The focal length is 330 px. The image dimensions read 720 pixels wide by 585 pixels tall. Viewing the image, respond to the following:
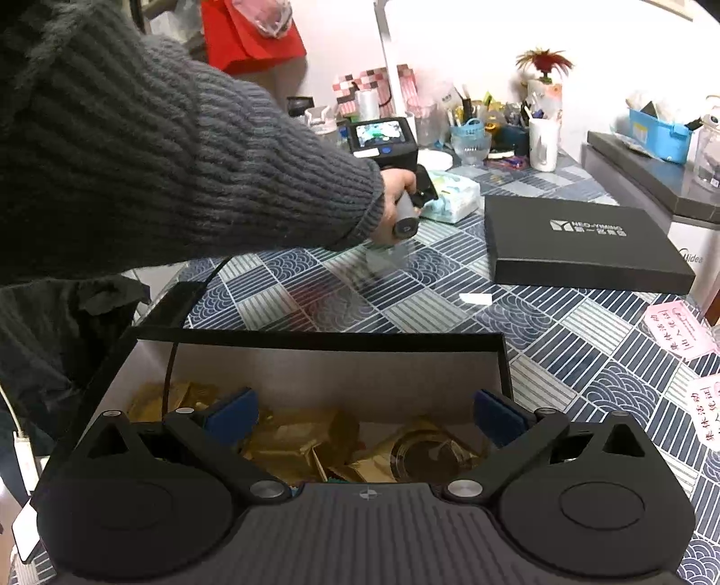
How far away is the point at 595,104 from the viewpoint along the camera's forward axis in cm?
76.5

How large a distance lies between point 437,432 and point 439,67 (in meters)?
1.06

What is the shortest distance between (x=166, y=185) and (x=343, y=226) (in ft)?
0.54

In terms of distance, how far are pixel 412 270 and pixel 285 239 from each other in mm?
249

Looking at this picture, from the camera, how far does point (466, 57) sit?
0.80 meters

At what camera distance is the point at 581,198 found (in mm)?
574

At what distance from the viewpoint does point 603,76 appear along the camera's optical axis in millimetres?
686

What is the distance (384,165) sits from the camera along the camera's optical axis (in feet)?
1.29

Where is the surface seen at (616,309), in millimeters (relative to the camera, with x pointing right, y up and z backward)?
(312, 1, -340)

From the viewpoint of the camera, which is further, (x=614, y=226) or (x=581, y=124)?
(x=581, y=124)

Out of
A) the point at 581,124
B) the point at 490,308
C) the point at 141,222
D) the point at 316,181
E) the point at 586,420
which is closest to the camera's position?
the point at 141,222

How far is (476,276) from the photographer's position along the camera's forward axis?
1.396 feet

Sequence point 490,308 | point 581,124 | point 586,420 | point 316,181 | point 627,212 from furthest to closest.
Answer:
point 581,124 → point 627,212 → point 490,308 → point 586,420 → point 316,181

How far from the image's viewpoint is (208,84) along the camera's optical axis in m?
0.14

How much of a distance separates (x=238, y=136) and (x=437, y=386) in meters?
0.21

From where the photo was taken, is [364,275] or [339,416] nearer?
[339,416]

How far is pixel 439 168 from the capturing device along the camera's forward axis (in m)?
0.73

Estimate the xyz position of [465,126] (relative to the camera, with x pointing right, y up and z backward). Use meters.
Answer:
(0.253, 0.475, -0.754)

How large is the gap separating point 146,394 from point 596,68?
4.396ft

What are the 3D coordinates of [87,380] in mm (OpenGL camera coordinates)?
(-516, -129, -450)

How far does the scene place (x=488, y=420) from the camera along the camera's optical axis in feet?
0.39

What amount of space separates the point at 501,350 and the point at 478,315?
0.610ft
